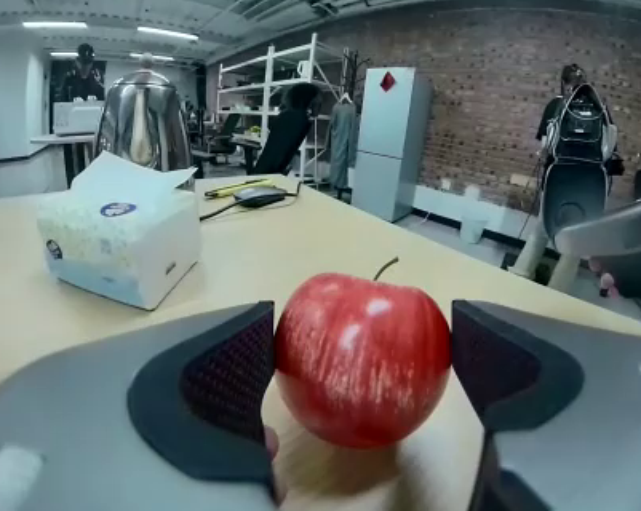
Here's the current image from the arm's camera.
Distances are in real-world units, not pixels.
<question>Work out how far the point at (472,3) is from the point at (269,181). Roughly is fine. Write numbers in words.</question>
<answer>two hundred eighty-four centimetres</answer>
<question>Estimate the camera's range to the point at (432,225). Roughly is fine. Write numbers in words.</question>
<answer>two hundred thirty-six centimetres</answer>
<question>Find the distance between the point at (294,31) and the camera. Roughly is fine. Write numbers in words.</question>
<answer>two hundred eighty-one centimetres</answer>
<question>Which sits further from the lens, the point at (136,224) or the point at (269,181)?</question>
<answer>the point at (269,181)</answer>
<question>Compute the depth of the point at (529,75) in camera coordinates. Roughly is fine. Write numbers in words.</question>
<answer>one hundred twenty-five centimetres</answer>
